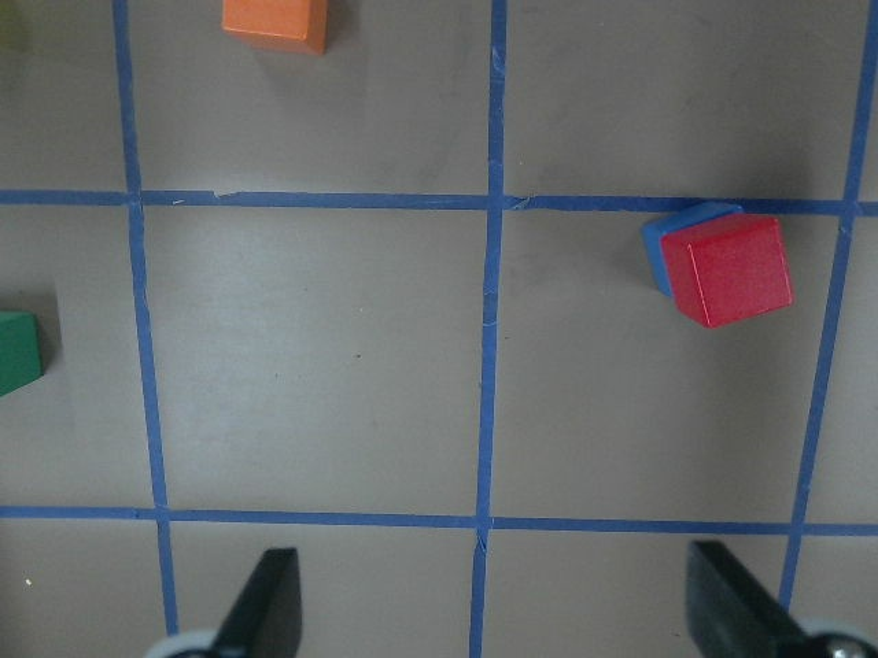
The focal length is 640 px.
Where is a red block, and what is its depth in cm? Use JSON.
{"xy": [727, 261], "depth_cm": 34.3}
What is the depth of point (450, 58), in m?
0.411
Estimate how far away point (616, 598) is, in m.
0.499
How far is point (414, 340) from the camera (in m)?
0.455
